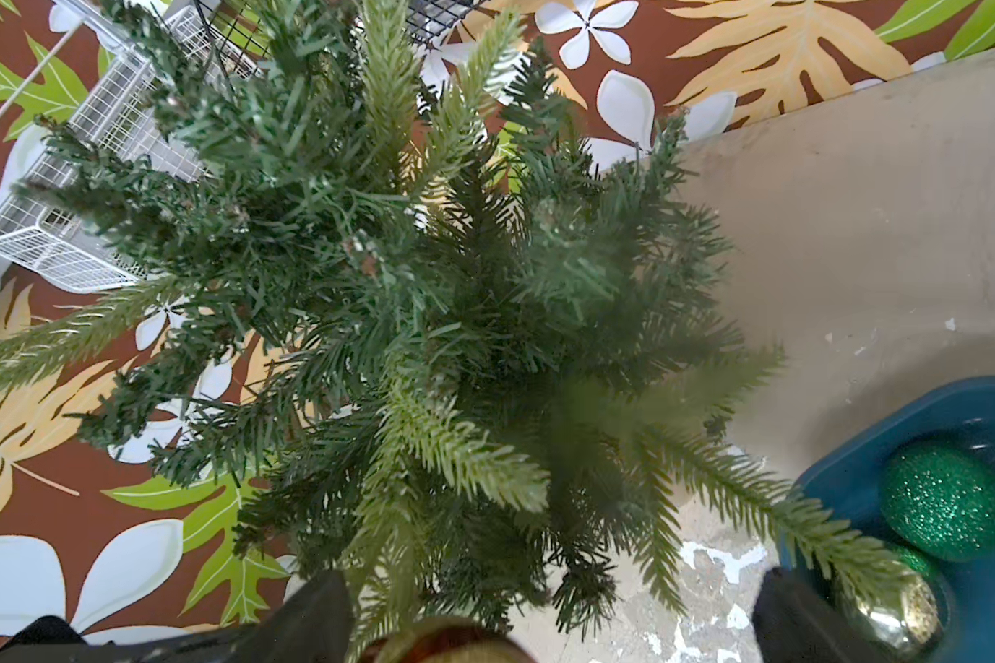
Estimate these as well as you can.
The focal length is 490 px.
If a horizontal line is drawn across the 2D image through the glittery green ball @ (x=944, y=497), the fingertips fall below it.
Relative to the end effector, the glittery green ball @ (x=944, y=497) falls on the right.
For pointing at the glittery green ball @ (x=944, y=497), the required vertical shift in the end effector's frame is down.
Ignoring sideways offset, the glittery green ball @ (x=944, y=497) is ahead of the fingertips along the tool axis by 12 cm.
